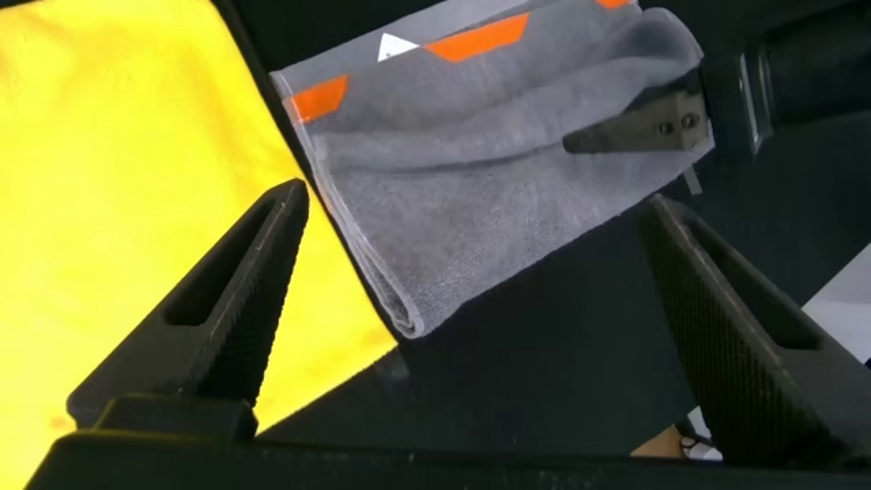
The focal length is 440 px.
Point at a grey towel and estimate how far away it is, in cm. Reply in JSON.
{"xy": [460, 196], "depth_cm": 30.9}
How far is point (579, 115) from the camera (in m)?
0.335
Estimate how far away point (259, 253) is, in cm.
9.4
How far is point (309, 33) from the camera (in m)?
0.289
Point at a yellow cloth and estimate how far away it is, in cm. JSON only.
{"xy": [143, 150], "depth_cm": 24.9}
